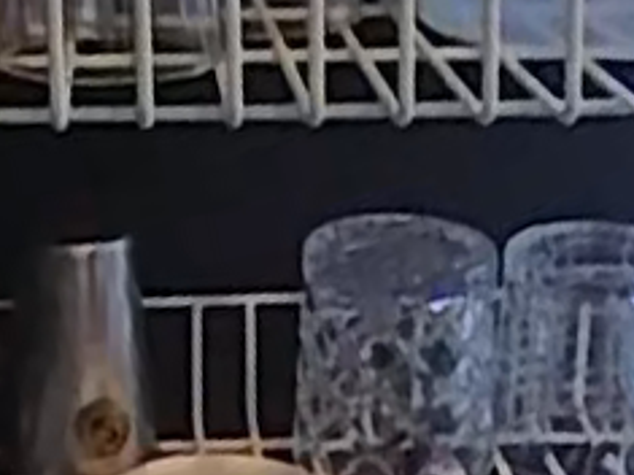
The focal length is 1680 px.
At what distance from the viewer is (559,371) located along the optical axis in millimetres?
716

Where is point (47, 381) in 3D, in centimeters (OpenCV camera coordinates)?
(-11.4, 6.1, 71.0)

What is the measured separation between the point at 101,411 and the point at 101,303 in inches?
1.93

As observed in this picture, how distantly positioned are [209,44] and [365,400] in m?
0.189

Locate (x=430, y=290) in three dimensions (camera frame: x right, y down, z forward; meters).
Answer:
(0.045, 0.021, 0.671)

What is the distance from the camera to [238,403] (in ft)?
2.524

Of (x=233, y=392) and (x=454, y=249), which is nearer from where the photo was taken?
(x=454, y=249)

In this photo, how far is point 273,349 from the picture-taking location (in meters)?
0.744

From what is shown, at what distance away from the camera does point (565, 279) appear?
71.0cm

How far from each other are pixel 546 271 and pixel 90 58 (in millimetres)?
228

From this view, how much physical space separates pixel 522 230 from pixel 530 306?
31 millimetres

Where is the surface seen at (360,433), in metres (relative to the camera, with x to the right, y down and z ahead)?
(0.018, 0.082, 0.711)

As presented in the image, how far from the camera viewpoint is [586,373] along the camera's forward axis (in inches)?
28.26

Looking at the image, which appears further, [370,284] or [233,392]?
[233,392]

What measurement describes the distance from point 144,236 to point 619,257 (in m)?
0.202

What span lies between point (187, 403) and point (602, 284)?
7.60 inches

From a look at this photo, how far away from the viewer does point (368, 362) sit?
0.697 metres

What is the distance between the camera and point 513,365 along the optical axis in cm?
70.6

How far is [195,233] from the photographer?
71.8cm

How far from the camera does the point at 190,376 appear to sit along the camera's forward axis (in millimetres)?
751
